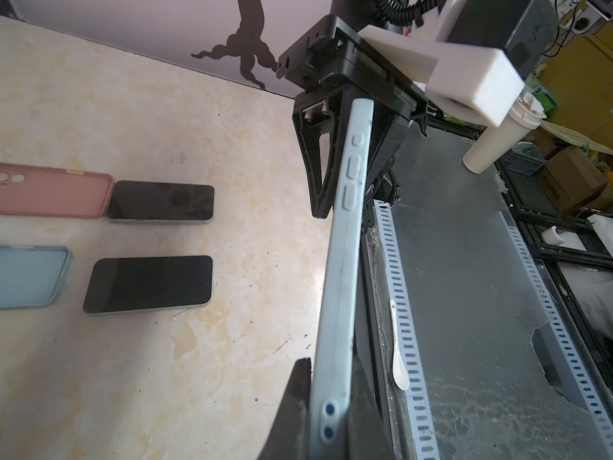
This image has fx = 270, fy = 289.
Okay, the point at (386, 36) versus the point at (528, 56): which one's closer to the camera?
point at (528, 56)

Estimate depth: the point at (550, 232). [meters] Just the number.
0.660

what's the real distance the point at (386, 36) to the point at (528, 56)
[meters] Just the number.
0.069

